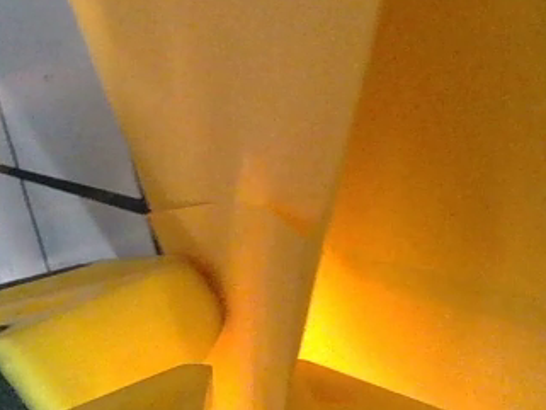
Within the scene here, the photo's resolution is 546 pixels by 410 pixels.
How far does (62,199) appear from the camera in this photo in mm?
198

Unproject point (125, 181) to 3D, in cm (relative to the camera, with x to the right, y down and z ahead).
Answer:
(-3.4, -0.6, 15.3)

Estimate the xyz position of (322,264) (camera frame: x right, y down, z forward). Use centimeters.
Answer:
(0.7, 0.9, 10.3)

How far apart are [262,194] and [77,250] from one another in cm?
11.2

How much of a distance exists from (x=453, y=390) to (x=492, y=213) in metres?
0.03

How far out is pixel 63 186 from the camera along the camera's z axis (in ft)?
0.63

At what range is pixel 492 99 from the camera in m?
0.07

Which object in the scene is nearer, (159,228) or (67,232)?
(159,228)

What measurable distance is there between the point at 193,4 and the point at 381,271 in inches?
1.97

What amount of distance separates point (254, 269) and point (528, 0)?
0.221 feet

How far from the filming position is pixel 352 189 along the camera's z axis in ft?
0.30

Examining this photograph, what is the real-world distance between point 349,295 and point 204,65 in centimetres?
4.2

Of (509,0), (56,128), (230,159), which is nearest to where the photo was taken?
(509,0)

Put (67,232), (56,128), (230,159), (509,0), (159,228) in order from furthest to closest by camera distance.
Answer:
(67,232) → (56,128) → (159,228) → (230,159) → (509,0)

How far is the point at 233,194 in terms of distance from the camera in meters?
0.11

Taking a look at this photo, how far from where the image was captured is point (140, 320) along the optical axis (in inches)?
4.70

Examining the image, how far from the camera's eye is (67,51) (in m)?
0.15

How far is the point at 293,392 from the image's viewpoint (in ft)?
0.27

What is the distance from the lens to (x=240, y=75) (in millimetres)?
101

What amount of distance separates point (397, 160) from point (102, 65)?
78 millimetres

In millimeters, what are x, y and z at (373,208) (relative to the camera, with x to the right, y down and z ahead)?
(13, 0, 89)

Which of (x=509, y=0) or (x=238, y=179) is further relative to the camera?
(x=238, y=179)

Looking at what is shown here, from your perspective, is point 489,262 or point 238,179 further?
point 238,179
